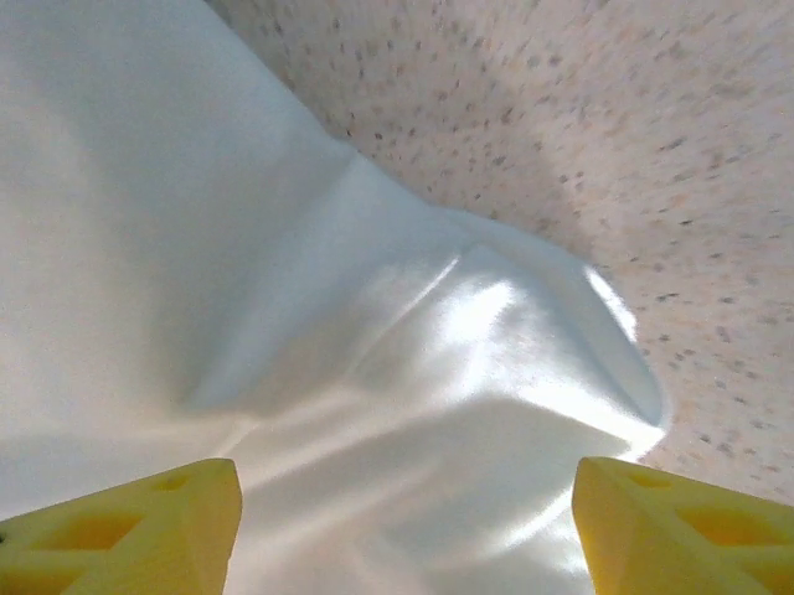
fingertip distance (the cloth near (225, 288)): 100 millimeters
